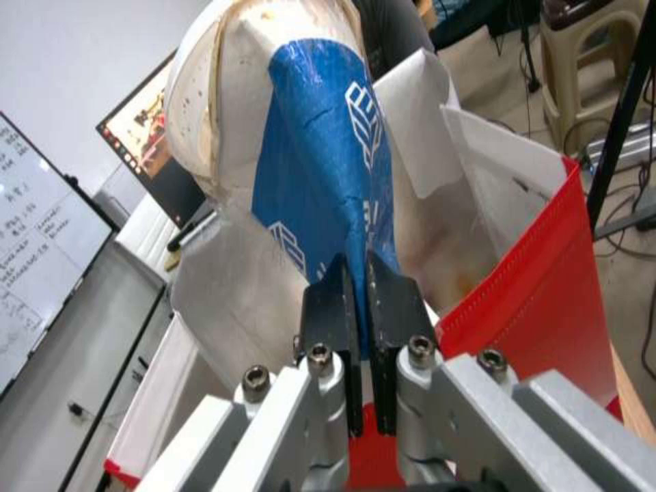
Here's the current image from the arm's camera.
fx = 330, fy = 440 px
Depth estimate for pixel x=35, y=165, please.
Options: 11.5 feet | 2.7 feet | 4.3 feet | 7.1 feet
Answer:
7.1 feet
Depth estimate for pixel x=99, y=248, please.
Options: 7.8 feet | 14.4 feet
Answer:
7.8 feet
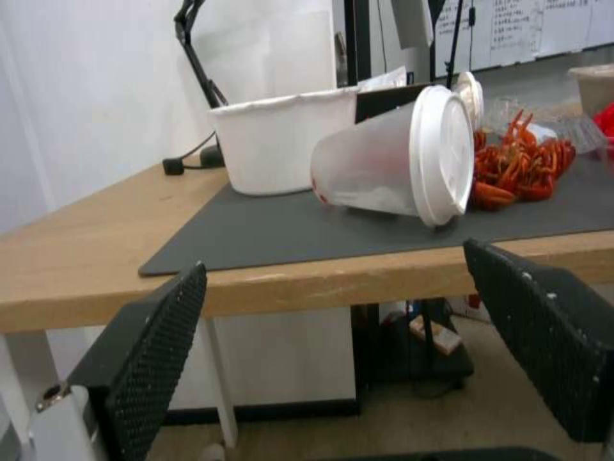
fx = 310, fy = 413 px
Depth estimate for pixel x=177, y=294, please.
Options: 0.2 feet | 0.3 feet
Answer:
0.3 feet
Depth estimate for pixel x=307, y=78, please.
Options: 13.5 feet | 2.5 feet | 4.4 feet | 7.7 feet
Answer:
2.5 feet
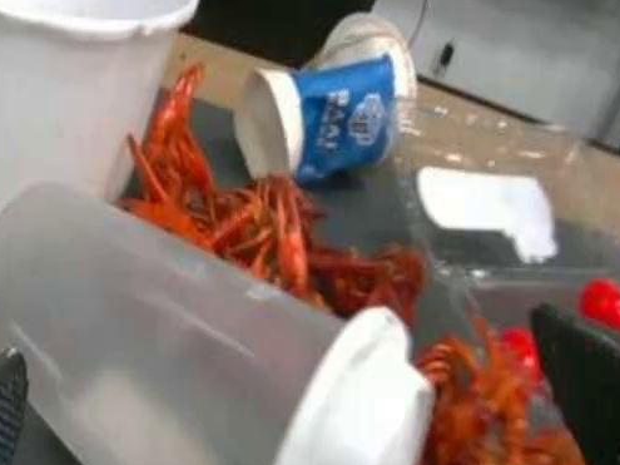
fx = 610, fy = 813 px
Depth estimate for pixel x=115, y=89, please.
Options: 0.4 feet | 0.9 feet | 3.6 feet | 1.7 feet
Answer:
0.9 feet
Depth estimate for pixel x=568, y=48, please.
Options: 4.6 feet | 21.3 feet | 9.9 feet | 45.8 feet
Answer:
9.9 feet
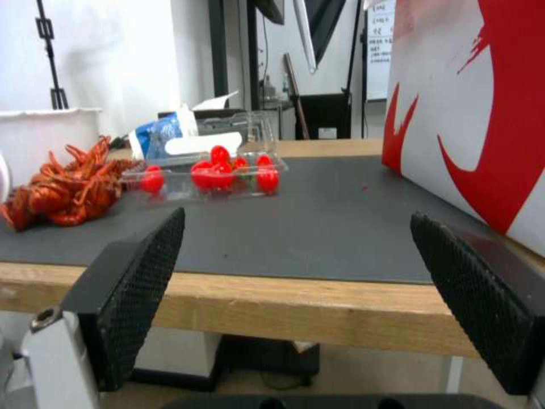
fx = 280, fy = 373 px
Depth estimate for pixel x=321, y=104, please.
Options: 14.9 feet | 25.9 feet | 8.6 feet
Answer:
8.6 feet
Depth estimate for pixel x=413, y=17, please.
Options: 0.3 feet | 1.0 feet | 0.5 feet | 2.0 feet
Answer:
1.0 feet
